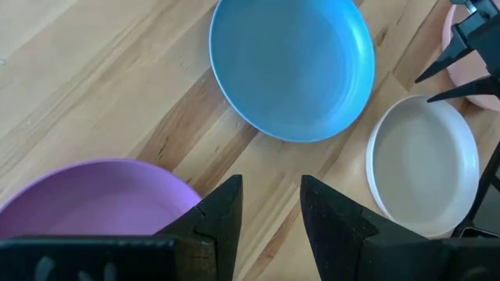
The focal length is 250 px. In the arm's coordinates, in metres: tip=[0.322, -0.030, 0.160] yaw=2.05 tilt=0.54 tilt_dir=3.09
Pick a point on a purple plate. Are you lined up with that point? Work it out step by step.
Purple plate: pixel (103, 197)
Where the gripper would land: (215, 177)
Error right in the picture ≈ -0.106 m
Error up in the picture ≈ -0.018 m
Picture right, in the arm's axes = (cos(yaw), sin(yaw)) = (cos(2.05), sin(2.05)) = (-0.461, 0.887)
Picture up, in the arm's axes = (-sin(yaw), cos(yaw)) = (-0.887, -0.461)
Move = error right * picture right + error up * picture up = -0.106 * (-0.461, 0.887) + (-0.018) * (-0.887, -0.461) = (0.065, -0.086) m
Goal = tip + move = (0.322, -0.030) + (0.065, -0.086) = (0.387, -0.116) m
Length of the move = sqrt(0.065^2 + (-0.086)^2) = 0.108 m
Lined up (within 0.02 m)? 0.108 >= 0.02, so no
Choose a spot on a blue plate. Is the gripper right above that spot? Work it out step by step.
Blue plate: pixel (292, 57)
Where the gripper would land: (215, 177)
Error right in the picture ≈ 0.089 m
Error up in the picture ≈ 0.142 m
Picture right, in the arm's axes = (cos(yaw), sin(yaw)) = (cos(2.05), sin(2.05)) = (-0.461, 0.887)
Picture up, in the arm's axes = (-sin(yaw), cos(yaw)) = (-0.887, -0.461)
Move = error right * picture right + error up * picture up = 0.089 * (-0.461, 0.887) + 0.142 * (-0.887, -0.461) = (-0.167, 0.013) m
Goal = tip + move = (0.322, -0.030) + (-0.167, 0.013) = (0.155, -0.017) m
Length of the move = sqrt((-0.167)^2 + 0.013^2) = 0.168 m
Lined up (within 0.02 m)? 0.168 >= 0.02, so no
